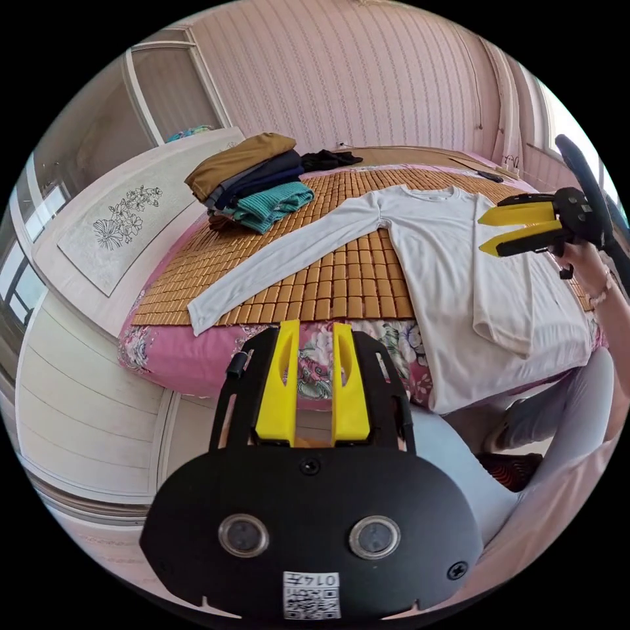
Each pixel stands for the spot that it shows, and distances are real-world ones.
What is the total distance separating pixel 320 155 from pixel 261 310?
118.0 cm

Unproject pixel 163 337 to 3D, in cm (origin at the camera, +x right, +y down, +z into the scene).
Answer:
(-42.4, 4.4, 40.3)

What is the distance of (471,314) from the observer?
9.26 inches

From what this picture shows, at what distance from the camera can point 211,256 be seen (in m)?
0.552

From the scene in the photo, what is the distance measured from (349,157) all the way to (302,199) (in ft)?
2.457

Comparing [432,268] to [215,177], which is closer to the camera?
[432,268]

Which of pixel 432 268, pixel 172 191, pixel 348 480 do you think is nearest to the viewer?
pixel 348 480

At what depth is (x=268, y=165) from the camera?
45.0 centimetres

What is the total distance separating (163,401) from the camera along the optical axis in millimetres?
916

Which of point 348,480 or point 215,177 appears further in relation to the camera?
point 215,177

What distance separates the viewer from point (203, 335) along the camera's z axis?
36.2 centimetres

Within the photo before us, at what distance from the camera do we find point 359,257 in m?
0.367

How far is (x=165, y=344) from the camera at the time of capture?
1.274 feet

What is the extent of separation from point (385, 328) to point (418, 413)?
143 mm

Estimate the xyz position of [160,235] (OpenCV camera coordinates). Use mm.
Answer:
(-824, -451, 698)

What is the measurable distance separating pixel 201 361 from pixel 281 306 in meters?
0.209

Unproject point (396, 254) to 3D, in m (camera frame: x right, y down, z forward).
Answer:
(0.167, -0.141, 0.352)

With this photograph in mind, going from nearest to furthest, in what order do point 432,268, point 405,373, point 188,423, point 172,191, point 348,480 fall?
1. point 348,480
2. point 405,373
3. point 432,268
4. point 172,191
5. point 188,423

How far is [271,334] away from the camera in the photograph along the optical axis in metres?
0.104

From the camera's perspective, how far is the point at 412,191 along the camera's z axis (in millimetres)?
515

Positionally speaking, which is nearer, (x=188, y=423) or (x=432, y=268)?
(x=432, y=268)

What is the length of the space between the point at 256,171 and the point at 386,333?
58.6 centimetres
